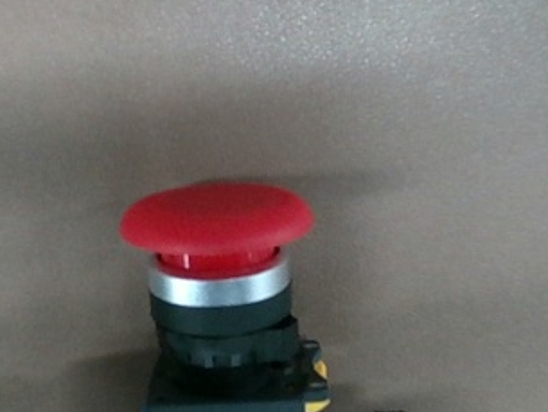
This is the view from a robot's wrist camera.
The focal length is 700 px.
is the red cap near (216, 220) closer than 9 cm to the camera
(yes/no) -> no
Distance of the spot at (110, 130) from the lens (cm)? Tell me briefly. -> Relative to the camera, the spot at (110, 130) sits at a depth of 16.0 cm.
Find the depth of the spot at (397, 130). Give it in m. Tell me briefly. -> The spot at (397, 130) is at a depth of 0.163 m.
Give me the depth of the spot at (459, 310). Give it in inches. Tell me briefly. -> Seen from the camera, the spot at (459, 310) lies at a depth of 6.7 in.
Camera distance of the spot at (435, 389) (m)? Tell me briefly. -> In this image, the depth of the spot at (435, 389) is roughly 0.175 m.
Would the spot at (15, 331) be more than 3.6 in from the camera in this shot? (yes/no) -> yes
